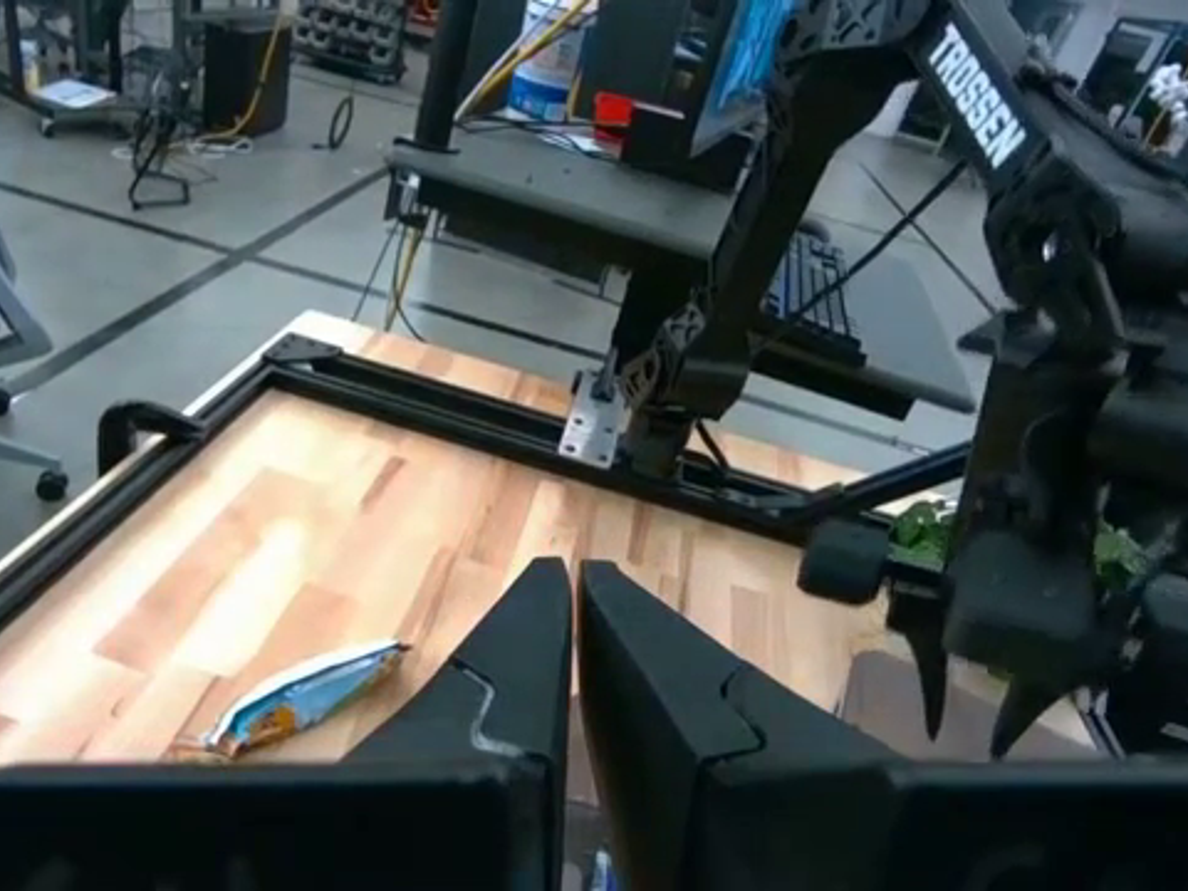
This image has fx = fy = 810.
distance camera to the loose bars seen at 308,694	45.3 centimetres
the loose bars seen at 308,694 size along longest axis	12.6 centimetres
